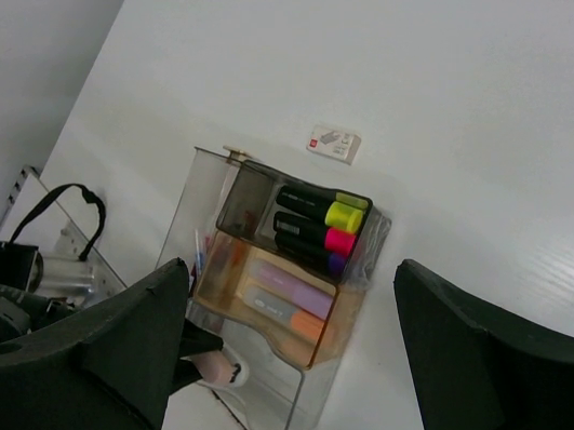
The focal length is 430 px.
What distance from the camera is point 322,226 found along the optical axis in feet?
1.437

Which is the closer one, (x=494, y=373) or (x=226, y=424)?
(x=494, y=373)

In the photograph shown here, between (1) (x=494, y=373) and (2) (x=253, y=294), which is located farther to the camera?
(2) (x=253, y=294)

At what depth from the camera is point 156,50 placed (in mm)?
698

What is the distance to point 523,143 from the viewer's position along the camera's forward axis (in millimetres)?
361

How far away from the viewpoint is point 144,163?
655 mm

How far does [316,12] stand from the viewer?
52.1 centimetres

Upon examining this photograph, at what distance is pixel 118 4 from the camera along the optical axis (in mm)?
858

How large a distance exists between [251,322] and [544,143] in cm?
31.7

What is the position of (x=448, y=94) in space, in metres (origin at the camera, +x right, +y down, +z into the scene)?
(0.157, -0.118, 0.407)

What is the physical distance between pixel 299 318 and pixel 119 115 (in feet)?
1.620

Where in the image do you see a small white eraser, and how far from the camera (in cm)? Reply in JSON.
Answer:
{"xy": [333, 143], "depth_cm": 45.4}

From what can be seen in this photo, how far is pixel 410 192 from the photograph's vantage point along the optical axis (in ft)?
1.349

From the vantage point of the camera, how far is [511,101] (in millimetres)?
373

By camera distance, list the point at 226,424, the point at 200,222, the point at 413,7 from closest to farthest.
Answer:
the point at 413,7 → the point at 226,424 → the point at 200,222

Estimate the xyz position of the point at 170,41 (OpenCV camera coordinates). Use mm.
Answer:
(-187, -278, 678)

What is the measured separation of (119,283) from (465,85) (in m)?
0.526

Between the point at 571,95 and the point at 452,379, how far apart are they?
351 mm
